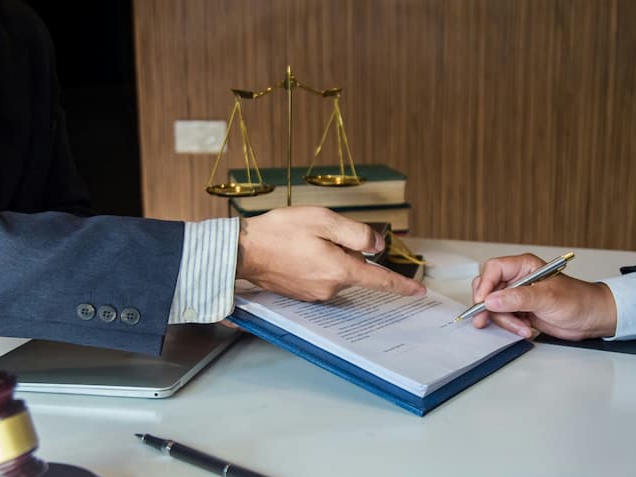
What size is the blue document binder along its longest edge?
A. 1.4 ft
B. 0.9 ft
B.
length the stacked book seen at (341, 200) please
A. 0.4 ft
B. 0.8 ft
B.
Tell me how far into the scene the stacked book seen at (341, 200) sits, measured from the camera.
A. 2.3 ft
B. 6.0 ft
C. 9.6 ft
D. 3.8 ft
B.
